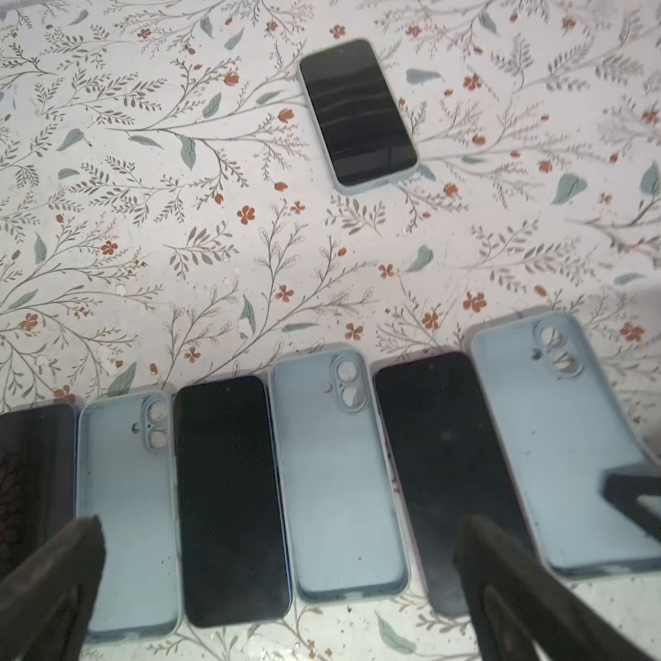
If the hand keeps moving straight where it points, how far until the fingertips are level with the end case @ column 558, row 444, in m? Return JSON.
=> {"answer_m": 0.130}
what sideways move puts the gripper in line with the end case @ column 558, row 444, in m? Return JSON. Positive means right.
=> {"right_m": 0.189}
